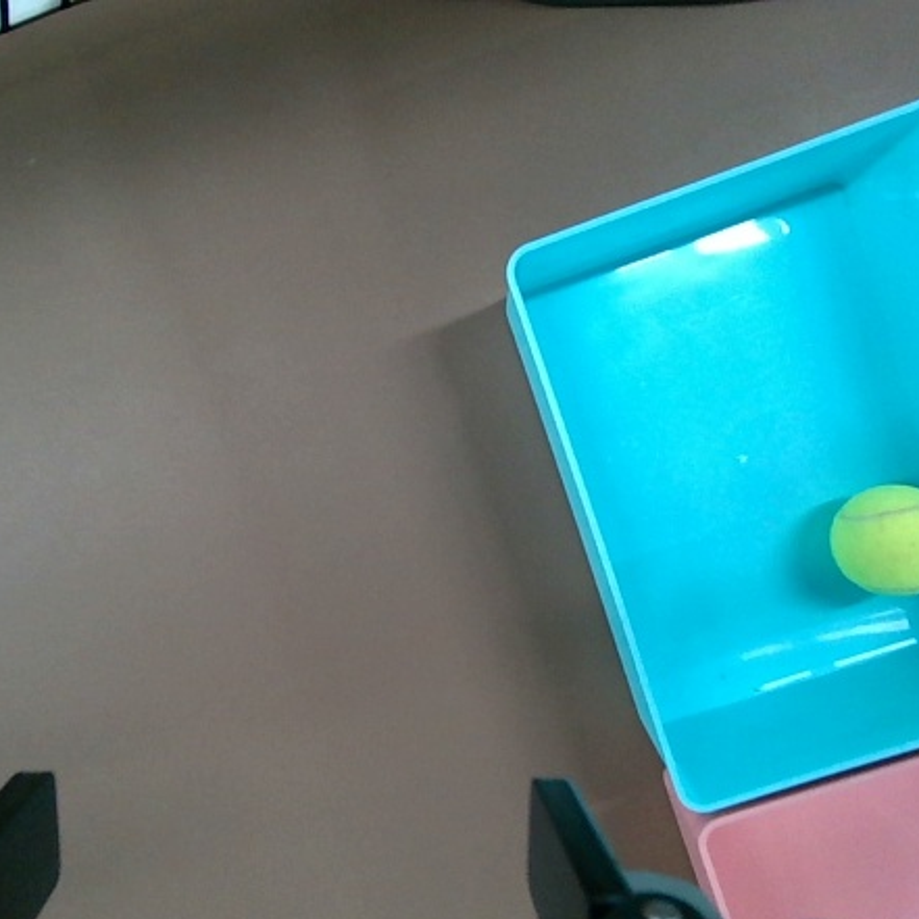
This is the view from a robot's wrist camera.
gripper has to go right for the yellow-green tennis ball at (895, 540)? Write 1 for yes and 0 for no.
1
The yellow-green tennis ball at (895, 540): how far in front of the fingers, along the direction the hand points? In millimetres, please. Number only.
291
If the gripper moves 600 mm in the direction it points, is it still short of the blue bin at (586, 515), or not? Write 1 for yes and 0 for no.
0
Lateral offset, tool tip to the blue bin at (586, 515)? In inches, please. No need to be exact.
right by 5
